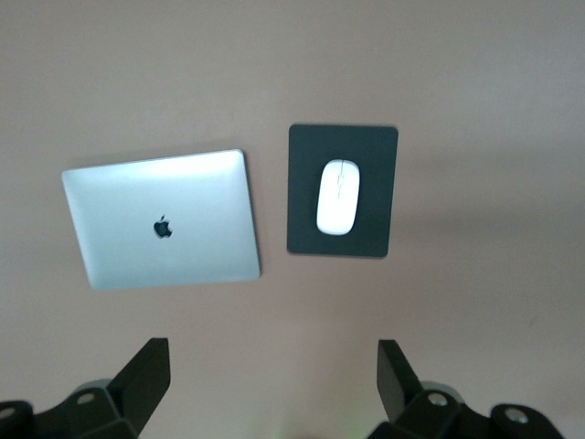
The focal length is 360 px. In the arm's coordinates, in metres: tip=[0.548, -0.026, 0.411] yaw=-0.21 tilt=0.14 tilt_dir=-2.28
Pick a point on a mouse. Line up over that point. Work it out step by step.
Mouse: at (340, 177)
Where the gripper would land: (306, 207)
Offset right in the picture ≈ 0.052 m
Offset up in the picture ≈ 0.049 m
Picture right, in the arm's axes = (cos(yaw), sin(yaw)) = (cos(-0.21), sin(-0.21)) = (0.978, -0.208)
Picture up, in the arm's axes = (-sin(yaw), cos(yaw)) = (0.208, 0.978)
Move = offset right × picture right + offset up × picture up = 0.052 × (0.978, -0.208) + 0.049 × (0.208, 0.978) = (0.061, 0.037) m
Goal = tip + move = (0.548, -0.026) + (0.061, 0.037) = (0.609, 0.011) m
Distance to move = √(0.061² + 0.037²) = 0.071 m
Lined up already (within 0.02 m)? 0.071 ≥ 0.02, so no
